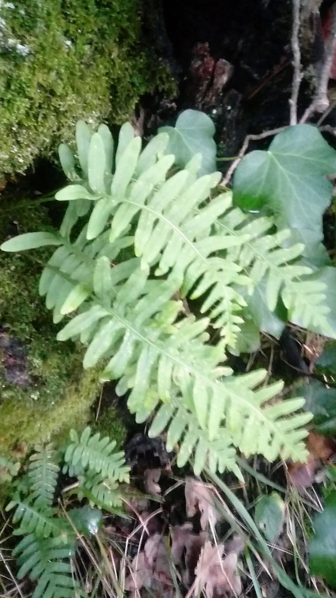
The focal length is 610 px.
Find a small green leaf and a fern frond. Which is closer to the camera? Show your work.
Small green leaf: pixel (192, 140), depth ≈ 46.1 cm
Fern frond: pixel (189, 232), depth ≈ 41.2 cm
Depths: 41.2 < 46.1
Closer: fern frond
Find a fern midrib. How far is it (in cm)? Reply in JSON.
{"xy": [175, 359], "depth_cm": 41.1}
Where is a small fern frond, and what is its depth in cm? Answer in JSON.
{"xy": [97, 455], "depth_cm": 54.0}
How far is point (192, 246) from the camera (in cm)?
41.3
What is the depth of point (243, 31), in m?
0.474
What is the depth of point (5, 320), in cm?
47.5
